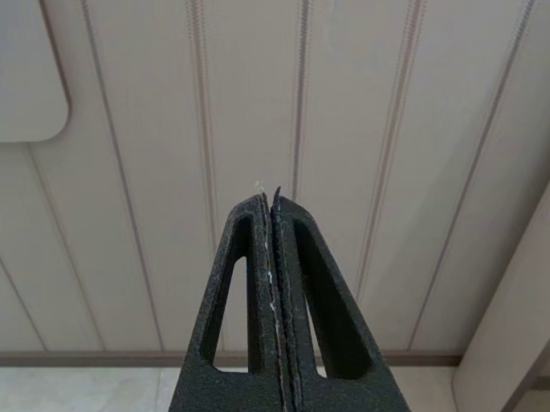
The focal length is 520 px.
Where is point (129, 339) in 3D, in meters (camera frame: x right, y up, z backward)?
(-0.298, -0.275, -1.027)

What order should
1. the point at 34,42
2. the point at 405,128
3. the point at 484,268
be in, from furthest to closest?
the point at 484,268
the point at 405,128
the point at 34,42

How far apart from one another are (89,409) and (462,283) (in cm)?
75.1

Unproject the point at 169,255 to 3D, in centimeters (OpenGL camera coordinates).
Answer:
(-18.1, -8.5, -86.4)

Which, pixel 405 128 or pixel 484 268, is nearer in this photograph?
pixel 405 128

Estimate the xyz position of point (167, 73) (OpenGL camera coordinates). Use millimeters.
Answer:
(-135, 163, -644)

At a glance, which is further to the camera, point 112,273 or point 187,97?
point 112,273

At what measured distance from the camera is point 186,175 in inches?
29.67

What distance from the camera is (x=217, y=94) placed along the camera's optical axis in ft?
2.20

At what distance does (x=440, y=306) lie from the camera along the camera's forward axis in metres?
1.00

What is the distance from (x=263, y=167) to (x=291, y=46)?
0.18 m

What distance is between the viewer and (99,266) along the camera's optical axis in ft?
2.86

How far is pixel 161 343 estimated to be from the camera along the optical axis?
104.2 cm

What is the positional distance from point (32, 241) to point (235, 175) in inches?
14.18

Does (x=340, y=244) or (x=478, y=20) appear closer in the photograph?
(x=478, y=20)

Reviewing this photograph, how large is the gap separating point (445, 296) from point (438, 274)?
6.9 centimetres

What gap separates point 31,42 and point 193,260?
433mm

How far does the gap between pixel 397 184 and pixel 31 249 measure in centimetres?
59.6

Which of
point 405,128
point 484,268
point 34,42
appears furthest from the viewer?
point 484,268

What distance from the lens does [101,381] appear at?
103.1 centimetres

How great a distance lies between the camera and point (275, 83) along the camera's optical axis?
0.67 m

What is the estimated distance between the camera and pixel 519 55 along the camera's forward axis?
67.6 cm

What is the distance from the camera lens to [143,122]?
688 millimetres
